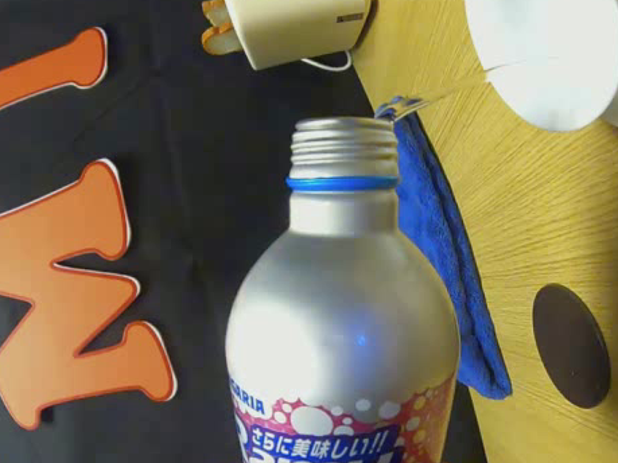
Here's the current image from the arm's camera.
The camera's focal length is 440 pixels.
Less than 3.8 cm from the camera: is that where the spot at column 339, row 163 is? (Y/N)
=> N
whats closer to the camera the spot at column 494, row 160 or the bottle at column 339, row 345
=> The bottle at column 339, row 345
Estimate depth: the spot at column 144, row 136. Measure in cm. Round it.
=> Around 55 cm
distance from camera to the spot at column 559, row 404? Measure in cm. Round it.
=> Around 28 cm
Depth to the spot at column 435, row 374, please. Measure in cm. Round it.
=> Around 9 cm
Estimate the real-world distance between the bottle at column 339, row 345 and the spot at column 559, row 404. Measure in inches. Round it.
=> Around 12 in
